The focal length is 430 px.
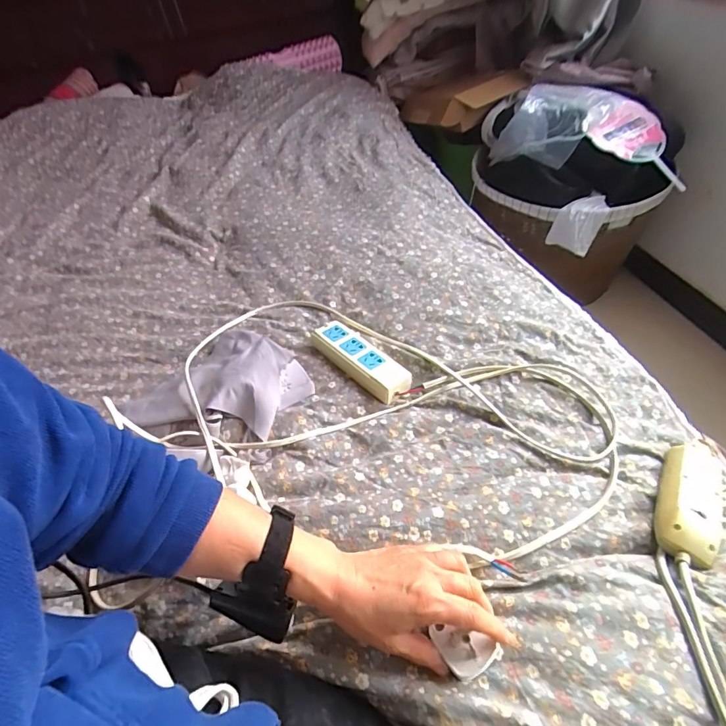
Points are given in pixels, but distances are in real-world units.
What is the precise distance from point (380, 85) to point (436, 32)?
0.247m

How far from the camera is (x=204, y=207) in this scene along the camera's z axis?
108.8 centimetres

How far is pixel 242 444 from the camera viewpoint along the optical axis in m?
0.563

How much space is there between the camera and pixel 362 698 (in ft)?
1.190

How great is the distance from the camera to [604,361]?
652mm

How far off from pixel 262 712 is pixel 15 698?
0.171 m

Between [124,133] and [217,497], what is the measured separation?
1642 millimetres

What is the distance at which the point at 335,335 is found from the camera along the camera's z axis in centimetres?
68.2

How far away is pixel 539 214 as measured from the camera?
45.38 inches

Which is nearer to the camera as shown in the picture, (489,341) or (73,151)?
(489,341)

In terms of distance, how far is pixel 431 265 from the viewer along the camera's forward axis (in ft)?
2.571

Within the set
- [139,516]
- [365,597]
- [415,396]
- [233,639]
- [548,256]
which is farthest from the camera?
[548,256]

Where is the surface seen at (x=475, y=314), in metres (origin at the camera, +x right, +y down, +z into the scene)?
(0.182, -0.080, 0.696)

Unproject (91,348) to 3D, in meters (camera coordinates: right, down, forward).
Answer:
(-0.480, -0.025, 0.756)

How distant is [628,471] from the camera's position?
0.506m

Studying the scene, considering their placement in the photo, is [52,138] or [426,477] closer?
[426,477]

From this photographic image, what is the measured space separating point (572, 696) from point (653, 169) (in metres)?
1.189

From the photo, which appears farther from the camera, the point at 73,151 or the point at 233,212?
the point at 73,151

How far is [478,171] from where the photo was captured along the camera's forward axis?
1.297m

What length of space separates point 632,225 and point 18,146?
1.953 metres

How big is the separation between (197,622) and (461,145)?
1.475 m

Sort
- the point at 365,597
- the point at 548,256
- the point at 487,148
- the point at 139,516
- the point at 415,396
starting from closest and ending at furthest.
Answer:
the point at 139,516 < the point at 365,597 < the point at 415,396 < the point at 548,256 < the point at 487,148

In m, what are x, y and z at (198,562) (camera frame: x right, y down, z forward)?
(-0.124, 0.150, 0.322)
